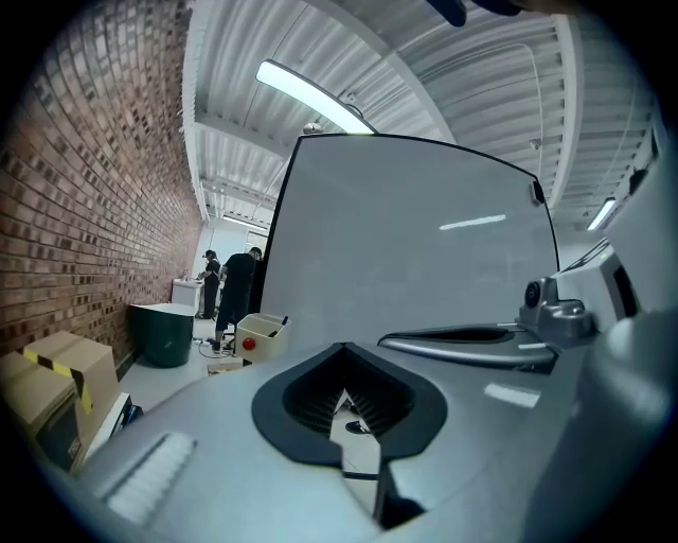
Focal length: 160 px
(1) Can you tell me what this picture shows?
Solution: It's a fisheye view of a workshop-like room with a brick wall, a large whiteboard-like panel, cardboard boxes, a dark green tub, two people in dark clothes in the background, and silvery equipment up close.
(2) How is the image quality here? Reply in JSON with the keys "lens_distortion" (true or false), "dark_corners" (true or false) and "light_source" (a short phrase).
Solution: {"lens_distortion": true, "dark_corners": true, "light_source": "long ceiling lights"}
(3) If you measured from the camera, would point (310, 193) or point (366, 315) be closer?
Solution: point (366, 315)
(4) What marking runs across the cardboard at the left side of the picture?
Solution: It has a strip of yellow and black hazard-style tape on it.
